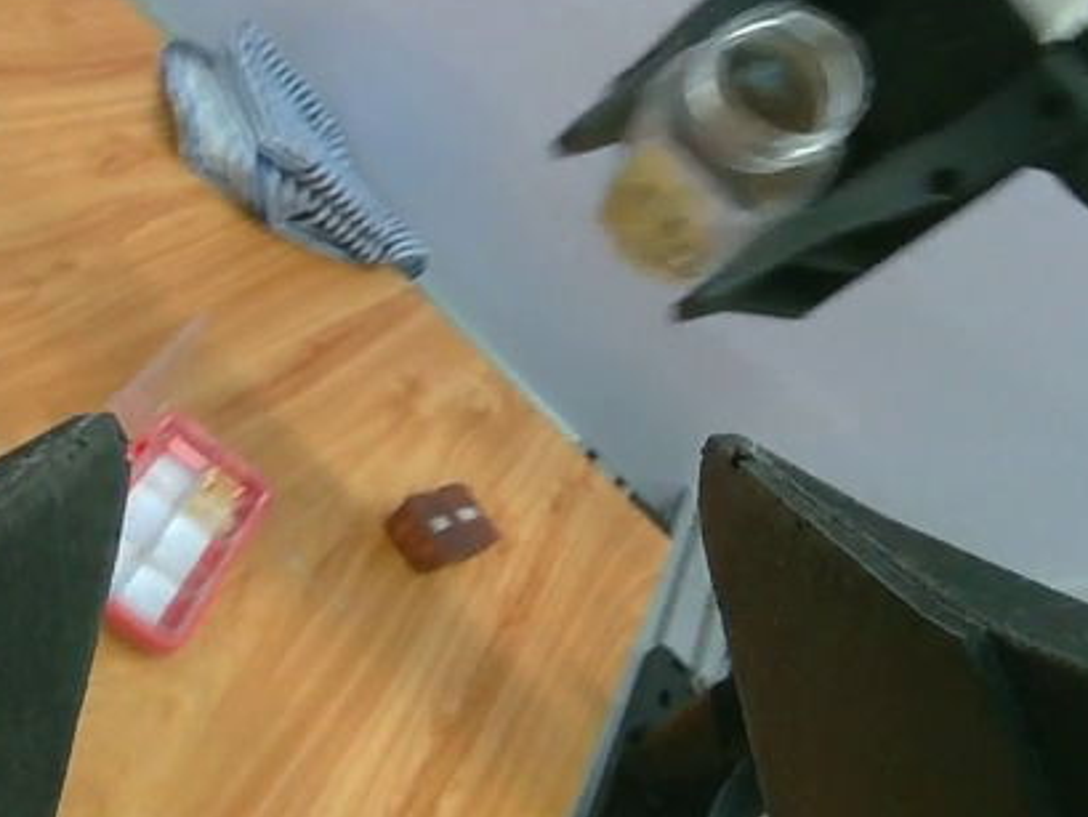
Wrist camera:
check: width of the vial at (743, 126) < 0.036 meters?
No
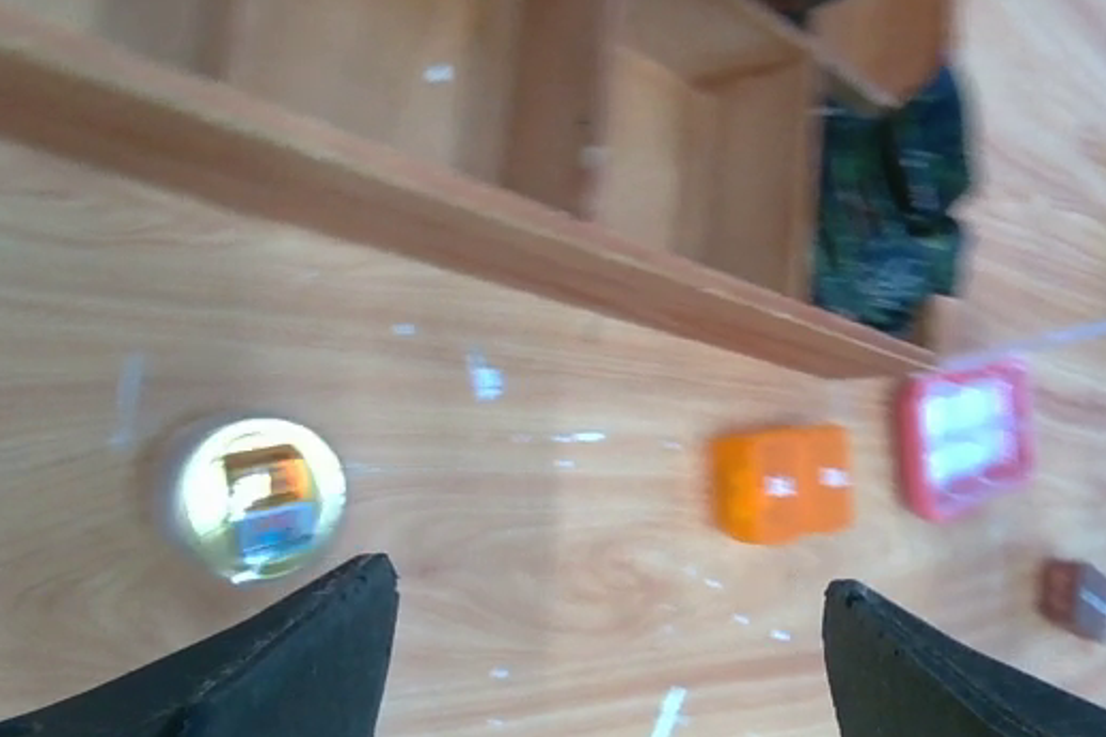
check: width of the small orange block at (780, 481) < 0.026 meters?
No
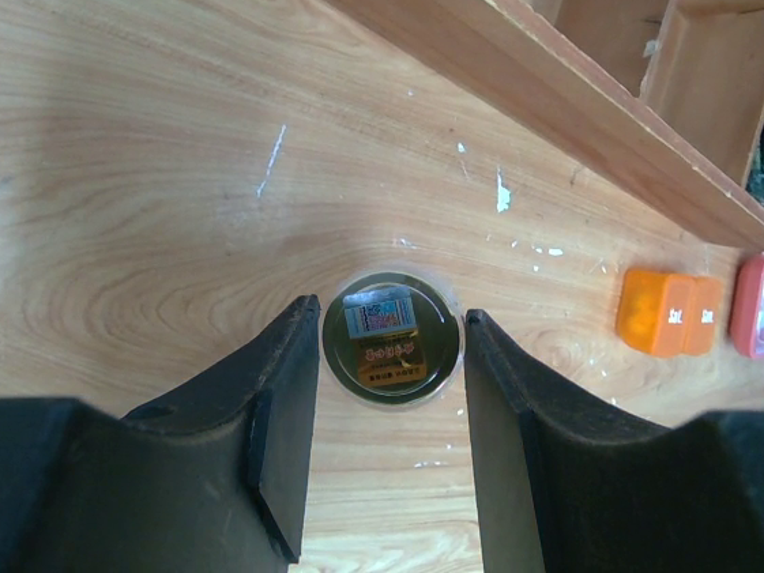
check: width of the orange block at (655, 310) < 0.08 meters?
Yes
